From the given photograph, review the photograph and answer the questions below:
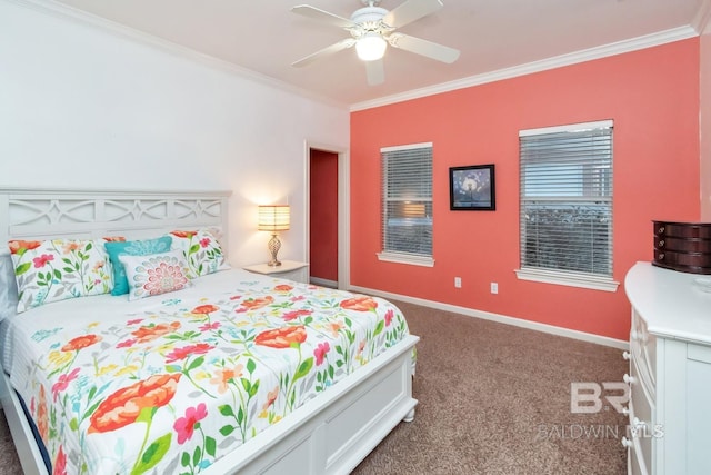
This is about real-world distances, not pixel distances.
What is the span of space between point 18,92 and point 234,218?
1.85m

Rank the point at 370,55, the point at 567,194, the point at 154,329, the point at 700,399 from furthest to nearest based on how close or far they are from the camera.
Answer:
1. the point at 567,194
2. the point at 370,55
3. the point at 154,329
4. the point at 700,399

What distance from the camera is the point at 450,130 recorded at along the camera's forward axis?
4.10m

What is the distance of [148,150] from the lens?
9.75 ft

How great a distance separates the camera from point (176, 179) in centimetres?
317

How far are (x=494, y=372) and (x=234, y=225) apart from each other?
2.84 metres

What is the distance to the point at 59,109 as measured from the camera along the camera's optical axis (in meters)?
2.50

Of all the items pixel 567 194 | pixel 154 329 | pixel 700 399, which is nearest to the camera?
pixel 700 399

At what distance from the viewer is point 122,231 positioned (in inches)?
110

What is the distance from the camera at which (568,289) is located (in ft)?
11.1

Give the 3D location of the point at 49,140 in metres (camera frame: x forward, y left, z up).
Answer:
(2.47, 2.20, 0.69)

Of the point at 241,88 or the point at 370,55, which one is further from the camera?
the point at 241,88

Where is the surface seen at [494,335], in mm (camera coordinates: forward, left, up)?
(3445, -1395, -978)

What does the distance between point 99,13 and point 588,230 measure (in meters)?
4.51

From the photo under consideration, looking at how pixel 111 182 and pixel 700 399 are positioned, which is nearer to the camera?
pixel 700 399

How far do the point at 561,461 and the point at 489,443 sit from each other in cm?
35

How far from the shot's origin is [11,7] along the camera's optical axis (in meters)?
2.30

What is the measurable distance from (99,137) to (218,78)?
1.26 meters

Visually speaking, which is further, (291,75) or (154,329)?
(291,75)

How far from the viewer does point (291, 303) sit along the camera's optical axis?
81.5 inches

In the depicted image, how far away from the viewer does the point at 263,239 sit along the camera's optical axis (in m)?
3.99

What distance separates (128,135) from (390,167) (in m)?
3.02

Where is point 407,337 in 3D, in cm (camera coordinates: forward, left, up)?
(218, -33, -63)
